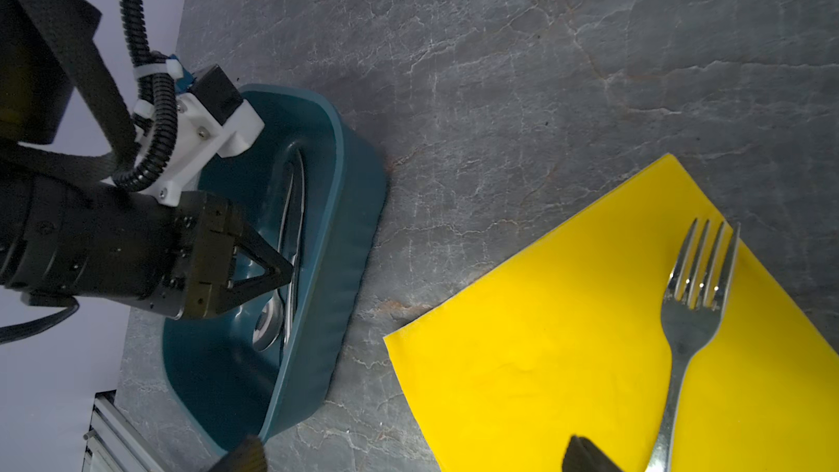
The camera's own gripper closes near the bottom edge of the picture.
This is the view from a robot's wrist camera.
left shift needed to align gripper with the bright yellow paper napkin near (557, 361)? Answer yes or no.
No.
In this picture, the fork near (687, 334) is left of the gripper or right?
Right.
Would the fork near (687, 334) remain out ahead of the end effector after it moves 3 centimetres forward? Answer yes or no.
Yes.
